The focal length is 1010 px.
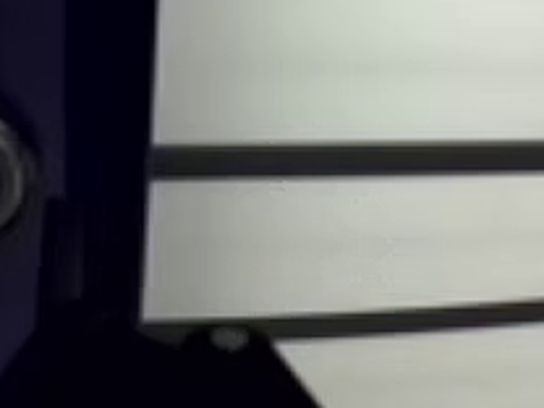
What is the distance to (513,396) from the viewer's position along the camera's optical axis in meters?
0.289

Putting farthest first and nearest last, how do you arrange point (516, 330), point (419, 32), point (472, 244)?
point (516, 330)
point (472, 244)
point (419, 32)

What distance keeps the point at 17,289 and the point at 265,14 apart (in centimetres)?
8.2

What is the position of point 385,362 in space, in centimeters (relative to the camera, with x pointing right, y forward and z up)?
(3.1, 26.8, -4.2)

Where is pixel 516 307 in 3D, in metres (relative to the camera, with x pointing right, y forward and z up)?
(0.068, 0.272, -0.029)

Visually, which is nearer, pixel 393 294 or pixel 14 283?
pixel 14 283

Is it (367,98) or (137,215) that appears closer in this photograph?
(137,215)

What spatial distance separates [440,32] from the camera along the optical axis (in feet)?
0.693

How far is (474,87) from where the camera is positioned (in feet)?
0.724

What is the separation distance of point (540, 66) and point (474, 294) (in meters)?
0.066

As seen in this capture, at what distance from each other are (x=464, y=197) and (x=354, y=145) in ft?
0.108

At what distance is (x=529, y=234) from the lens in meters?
0.251

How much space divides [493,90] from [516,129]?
0.54 inches

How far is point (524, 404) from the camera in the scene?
29.2 cm

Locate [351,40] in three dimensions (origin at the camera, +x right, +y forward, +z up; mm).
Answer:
(17, 207, 34)

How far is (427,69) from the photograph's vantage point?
0.707ft

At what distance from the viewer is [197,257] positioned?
0.233 metres

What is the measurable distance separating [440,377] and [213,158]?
0.101m

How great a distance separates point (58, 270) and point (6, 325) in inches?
3.08

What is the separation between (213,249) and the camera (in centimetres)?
23.2

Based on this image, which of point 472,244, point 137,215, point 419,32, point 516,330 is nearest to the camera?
point 137,215

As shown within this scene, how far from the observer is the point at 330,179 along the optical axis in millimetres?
228
